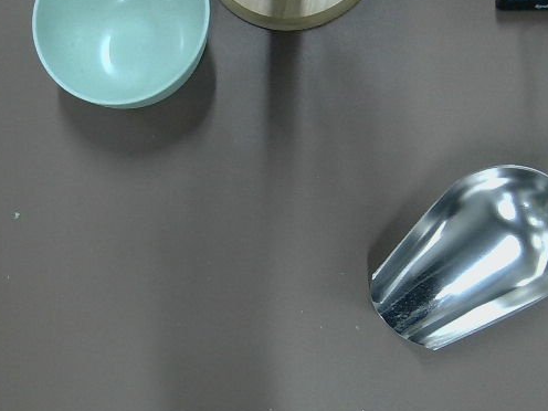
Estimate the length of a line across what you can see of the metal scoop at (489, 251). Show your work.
Physical size ≈ 9.7 cm
Edges: (456, 184), (519, 309)
Size in pixels = √((519 − 456)² + (309 − 184)²) = 140 px
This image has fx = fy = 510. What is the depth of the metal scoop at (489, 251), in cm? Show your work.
Distance from the camera = focal length × physical size / size in pixels = 510 × 9.7 / 140 = 35.3 cm
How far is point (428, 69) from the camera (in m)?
0.397
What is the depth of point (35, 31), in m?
0.379
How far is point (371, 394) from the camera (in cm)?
38.8
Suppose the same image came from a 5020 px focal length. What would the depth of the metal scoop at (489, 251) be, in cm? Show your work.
Distance from the camera = focal length × physical size / size in pixels = 5020 × 9.7 / 140 = 347.8 cm
